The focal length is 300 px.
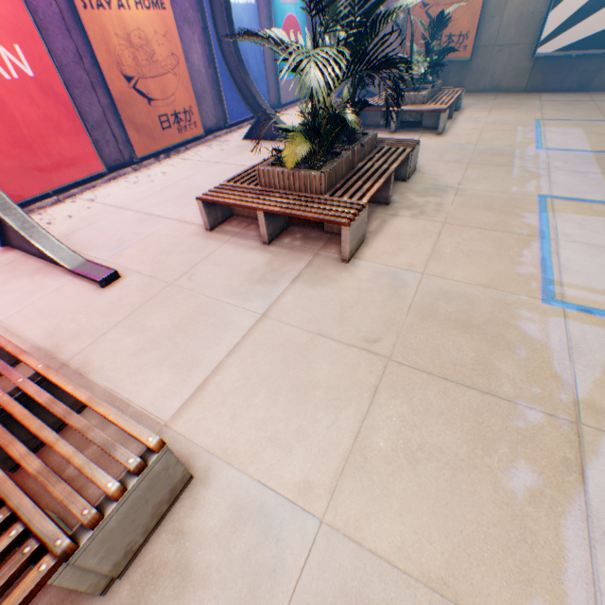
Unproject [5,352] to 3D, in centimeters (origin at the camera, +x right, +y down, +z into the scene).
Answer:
(-307, 51, 312)

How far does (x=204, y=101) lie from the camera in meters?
9.66

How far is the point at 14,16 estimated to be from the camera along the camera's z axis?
5.50m

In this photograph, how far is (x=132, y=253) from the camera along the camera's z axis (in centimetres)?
488

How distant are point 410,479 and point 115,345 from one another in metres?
3.20

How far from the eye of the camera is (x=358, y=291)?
3.75m

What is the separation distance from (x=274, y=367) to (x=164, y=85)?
911 centimetres

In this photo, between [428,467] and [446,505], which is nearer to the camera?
[446,505]

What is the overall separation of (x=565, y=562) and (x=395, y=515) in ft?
3.15

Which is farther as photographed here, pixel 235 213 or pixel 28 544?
pixel 235 213

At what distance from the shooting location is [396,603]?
170 centimetres

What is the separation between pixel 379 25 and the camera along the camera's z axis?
4406mm

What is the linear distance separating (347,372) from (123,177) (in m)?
8.21

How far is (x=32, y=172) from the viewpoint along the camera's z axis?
20.7 feet

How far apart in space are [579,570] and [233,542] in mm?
2063

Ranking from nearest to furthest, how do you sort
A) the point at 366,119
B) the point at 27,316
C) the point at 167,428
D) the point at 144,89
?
the point at 167,428 → the point at 27,316 → the point at 144,89 → the point at 366,119

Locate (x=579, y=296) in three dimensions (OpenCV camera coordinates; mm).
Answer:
(3119, -69, 3400)

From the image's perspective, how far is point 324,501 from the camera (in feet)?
6.88

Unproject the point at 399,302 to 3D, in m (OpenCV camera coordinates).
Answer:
(1.13, 0.01, 3.54)

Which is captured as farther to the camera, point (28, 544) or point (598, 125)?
point (598, 125)

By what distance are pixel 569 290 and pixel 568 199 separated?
2720 millimetres

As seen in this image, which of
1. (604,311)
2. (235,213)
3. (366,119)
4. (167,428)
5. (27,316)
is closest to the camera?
(167,428)

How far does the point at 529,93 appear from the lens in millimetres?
12195
